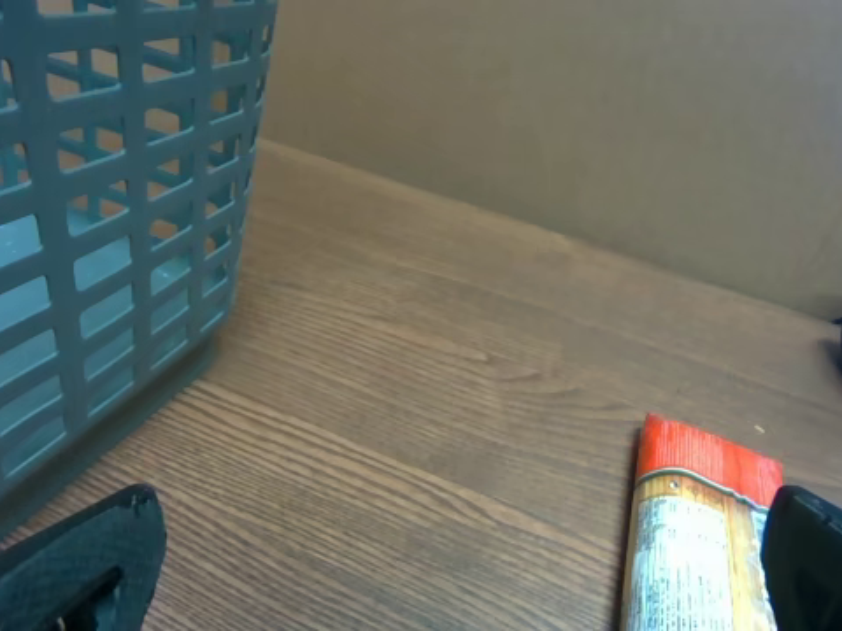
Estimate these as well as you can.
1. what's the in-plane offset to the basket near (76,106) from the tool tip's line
left: 0.115 metres and up: 0.054 metres
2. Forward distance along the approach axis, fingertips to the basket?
0.112 metres
